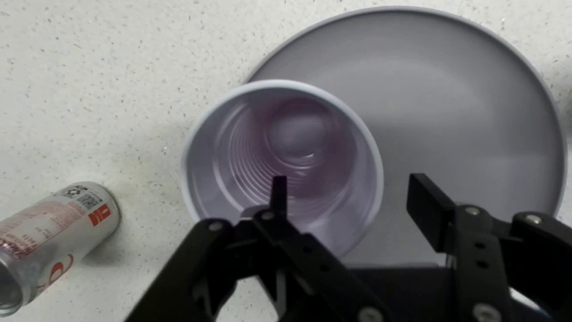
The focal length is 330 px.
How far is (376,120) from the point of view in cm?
25.1

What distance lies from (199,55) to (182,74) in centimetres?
2.1

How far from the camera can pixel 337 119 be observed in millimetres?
248

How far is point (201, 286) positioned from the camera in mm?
93

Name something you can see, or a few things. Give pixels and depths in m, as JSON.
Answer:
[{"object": "gray plate", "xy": [464, 129], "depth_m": 0.246}]

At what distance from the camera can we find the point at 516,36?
22.7cm

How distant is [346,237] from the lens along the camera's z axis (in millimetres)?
159

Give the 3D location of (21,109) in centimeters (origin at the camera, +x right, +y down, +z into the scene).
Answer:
(-23.3, -4.1, 28.4)

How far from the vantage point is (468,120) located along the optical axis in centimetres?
24.4

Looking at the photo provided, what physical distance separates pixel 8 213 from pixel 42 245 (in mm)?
144

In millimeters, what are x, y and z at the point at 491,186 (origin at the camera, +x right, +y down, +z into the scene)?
(159, 23, 256)

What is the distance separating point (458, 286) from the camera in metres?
0.077

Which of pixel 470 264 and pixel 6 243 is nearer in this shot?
pixel 470 264

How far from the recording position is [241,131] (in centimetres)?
20.2

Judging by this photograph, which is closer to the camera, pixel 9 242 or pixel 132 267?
pixel 9 242

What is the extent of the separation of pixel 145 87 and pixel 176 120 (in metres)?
0.035

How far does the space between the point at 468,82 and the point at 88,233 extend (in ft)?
1.026
